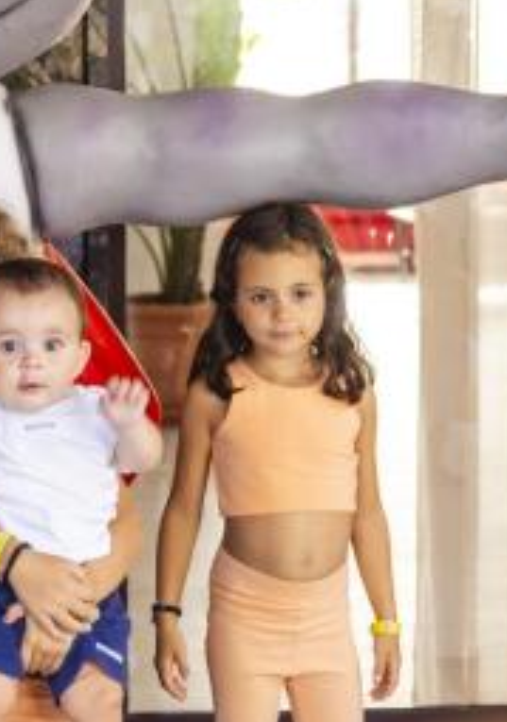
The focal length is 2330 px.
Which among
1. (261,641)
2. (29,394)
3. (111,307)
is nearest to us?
(29,394)

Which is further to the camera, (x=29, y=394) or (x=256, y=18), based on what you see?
(x=256, y=18)

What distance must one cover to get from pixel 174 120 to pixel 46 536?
0.71 metres

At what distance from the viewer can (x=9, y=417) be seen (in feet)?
9.05

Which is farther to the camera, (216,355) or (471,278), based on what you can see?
(471,278)

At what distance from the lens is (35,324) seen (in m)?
2.72

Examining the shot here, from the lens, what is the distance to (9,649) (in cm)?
277

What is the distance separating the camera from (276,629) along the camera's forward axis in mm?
3340

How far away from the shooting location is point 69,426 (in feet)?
9.09

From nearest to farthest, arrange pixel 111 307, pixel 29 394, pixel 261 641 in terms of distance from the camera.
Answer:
pixel 29 394 < pixel 261 641 < pixel 111 307

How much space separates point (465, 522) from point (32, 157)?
1.45m

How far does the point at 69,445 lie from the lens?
9.09ft

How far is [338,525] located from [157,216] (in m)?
0.53

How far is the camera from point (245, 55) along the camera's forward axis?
4210 mm

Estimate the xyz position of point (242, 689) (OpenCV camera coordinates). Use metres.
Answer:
(-0.02, 0.47, 3.35)

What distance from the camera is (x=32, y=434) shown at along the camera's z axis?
2.76m

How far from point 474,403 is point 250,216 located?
1.08 metres

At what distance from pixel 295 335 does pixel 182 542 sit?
1.13 feet

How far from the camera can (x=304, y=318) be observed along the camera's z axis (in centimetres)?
332

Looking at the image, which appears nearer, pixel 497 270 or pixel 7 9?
pixel 7 9

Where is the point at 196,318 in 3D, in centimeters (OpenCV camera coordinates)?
(-10, -8, 420)

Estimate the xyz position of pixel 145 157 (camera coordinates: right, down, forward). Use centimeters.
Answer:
(-15, -28, 321)

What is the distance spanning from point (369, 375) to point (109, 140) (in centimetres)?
53
